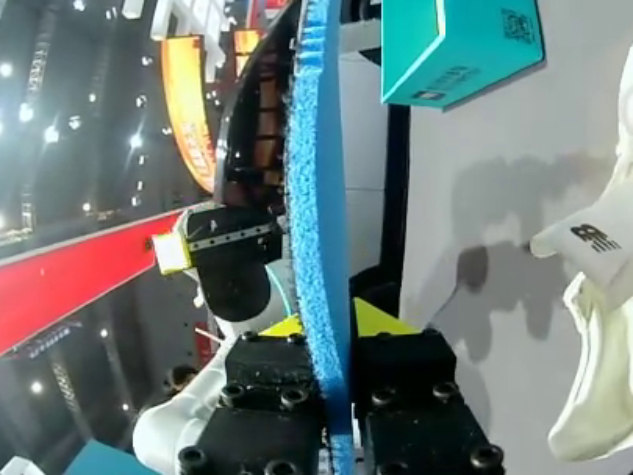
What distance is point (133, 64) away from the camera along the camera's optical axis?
4644mm

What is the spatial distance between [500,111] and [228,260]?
16.46 inches

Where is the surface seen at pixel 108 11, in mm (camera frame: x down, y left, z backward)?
(-3478, 3578, -3718)

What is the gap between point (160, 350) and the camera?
6.178m

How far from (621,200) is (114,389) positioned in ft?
23.585

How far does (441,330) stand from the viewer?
65.2 cm

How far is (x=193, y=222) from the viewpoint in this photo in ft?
0.978

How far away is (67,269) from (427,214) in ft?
17.082

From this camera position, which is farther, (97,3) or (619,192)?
(97,3)

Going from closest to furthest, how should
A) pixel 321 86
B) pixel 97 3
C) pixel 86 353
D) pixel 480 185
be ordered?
pixel 321 86 < pixel 480 185 < pixel 97 3 < pixel 86 353

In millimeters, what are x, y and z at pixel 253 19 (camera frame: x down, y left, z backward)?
(-4026, 1265, -5187)

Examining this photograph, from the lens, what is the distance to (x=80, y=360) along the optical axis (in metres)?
4.406

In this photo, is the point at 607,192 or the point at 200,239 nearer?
the point at 607,192

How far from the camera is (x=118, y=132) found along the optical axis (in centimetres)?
476.3

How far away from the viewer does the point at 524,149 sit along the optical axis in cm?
36.0

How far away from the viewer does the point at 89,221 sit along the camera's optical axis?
14.934 ft

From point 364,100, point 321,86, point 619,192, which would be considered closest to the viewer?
point 321,86

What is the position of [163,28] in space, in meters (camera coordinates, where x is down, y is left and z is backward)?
(-3.874, 3.101, -5.011)

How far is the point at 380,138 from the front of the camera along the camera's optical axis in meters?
2.529

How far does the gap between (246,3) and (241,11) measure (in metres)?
0.198

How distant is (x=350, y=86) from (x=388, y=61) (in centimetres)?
200.0

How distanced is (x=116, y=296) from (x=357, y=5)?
5930 millimetres

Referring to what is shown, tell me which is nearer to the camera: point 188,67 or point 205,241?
point 205,241
